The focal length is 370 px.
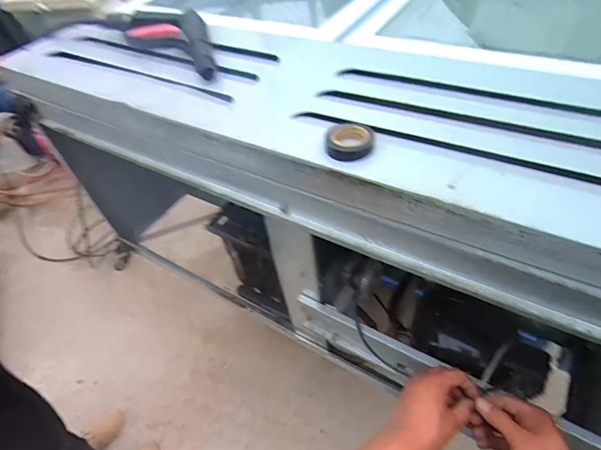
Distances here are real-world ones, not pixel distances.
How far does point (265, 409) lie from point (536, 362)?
1039mm

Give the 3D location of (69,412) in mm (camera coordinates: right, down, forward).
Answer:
(-844, 684, 1367)

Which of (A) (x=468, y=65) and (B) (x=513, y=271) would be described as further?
(A) (x=468, y=65)

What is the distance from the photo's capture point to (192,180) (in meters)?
0.603

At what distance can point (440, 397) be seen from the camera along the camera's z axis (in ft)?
1.537

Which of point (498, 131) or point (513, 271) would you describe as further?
point (498, 131)

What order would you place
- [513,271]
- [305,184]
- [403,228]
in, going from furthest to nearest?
[305,184], [403,228], [513,271]

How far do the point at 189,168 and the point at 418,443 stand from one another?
0.491 metres

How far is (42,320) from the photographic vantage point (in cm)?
169.0

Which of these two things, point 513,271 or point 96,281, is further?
point 96,281

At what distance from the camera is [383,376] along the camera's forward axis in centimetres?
72.9

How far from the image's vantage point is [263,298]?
0.866 meters

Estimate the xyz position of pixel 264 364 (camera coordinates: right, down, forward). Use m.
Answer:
(-0.150, 0.579, 1.555)

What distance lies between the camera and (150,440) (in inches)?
51.54

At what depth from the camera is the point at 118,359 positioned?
5.108ft

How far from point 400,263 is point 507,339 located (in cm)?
26.5

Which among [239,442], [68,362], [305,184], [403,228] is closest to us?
[403,228]

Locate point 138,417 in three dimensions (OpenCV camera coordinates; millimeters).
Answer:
(-598, 709, 1379)

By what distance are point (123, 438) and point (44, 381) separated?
41.3cm

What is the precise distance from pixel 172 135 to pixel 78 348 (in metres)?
1.428

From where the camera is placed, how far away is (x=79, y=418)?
135.5 cm

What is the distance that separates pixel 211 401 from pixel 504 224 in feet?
4.393

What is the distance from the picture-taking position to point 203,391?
1.417m
